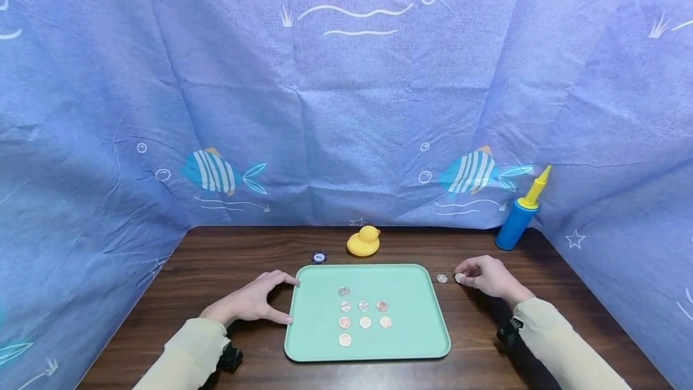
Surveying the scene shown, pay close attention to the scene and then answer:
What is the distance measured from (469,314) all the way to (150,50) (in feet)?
2.712

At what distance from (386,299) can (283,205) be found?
0.357 m

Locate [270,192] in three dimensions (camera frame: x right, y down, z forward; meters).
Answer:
(-0.187, -0.007, 0.679)

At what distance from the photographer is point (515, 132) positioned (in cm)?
58.8

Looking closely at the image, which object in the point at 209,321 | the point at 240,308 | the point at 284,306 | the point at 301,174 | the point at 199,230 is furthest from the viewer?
the point at 199,230

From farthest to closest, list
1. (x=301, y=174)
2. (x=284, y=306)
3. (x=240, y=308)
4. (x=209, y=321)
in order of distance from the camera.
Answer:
(x=301, y=174), (x=284, y=306), (x=240, y=308), (x=209, y=321)

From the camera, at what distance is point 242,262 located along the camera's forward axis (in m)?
0.664

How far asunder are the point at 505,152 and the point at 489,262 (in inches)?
11.14

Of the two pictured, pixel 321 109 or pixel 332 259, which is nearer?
pixel 321 109

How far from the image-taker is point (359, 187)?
2.137 ft

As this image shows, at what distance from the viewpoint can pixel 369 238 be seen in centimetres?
68.1

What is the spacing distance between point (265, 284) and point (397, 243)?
360 millimetres

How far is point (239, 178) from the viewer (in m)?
0.643

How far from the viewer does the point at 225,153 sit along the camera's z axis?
1.994 ft

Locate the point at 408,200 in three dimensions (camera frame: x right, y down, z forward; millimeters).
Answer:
(153, 16, 673)

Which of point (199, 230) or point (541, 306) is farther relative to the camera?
point (199, 230)

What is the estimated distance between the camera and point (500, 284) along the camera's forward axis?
0.511 meters

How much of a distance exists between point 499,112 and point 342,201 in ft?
1.367

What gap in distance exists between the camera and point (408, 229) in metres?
0.800

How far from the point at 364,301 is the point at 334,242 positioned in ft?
0.664

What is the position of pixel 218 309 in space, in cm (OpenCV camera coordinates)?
(-22.4, 22.3, 48.4)

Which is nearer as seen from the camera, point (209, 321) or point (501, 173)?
point (209, 321)

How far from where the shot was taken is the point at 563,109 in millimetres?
513
